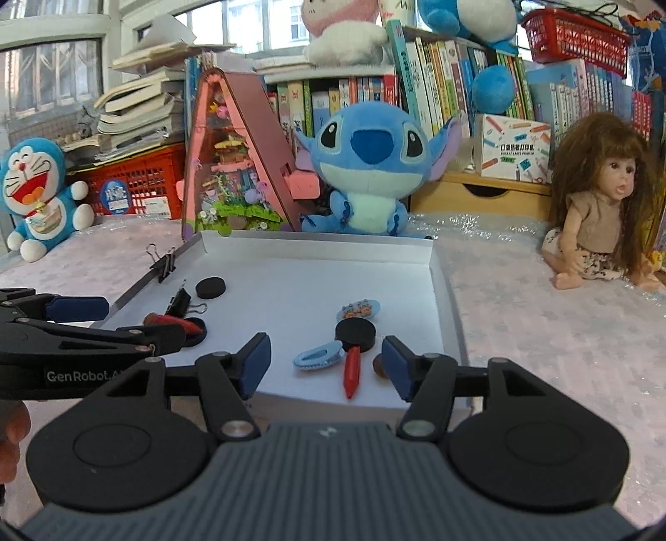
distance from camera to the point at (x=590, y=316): 9.8 in
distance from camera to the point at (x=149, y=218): 20.4 in
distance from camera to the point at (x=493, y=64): 14.5 in
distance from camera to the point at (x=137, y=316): 10.5 in
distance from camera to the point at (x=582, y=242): 12.6 in
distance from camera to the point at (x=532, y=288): 12.1 in
